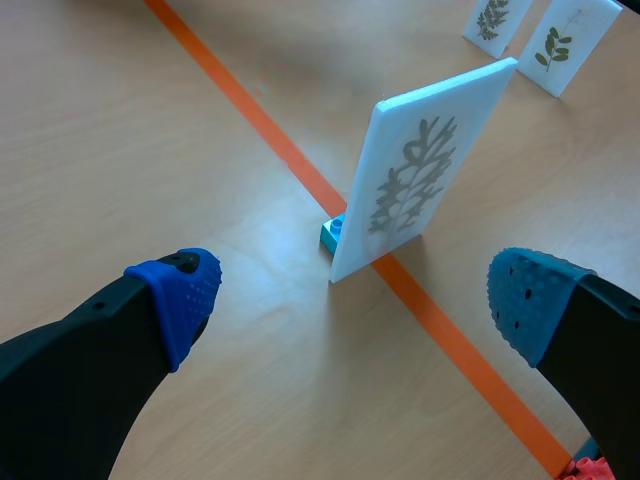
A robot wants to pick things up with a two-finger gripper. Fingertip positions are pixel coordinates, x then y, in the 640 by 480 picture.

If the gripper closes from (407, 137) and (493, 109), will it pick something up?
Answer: No

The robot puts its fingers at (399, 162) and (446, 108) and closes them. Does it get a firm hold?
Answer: No

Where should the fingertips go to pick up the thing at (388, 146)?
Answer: [[359, 115], [494, 153]]

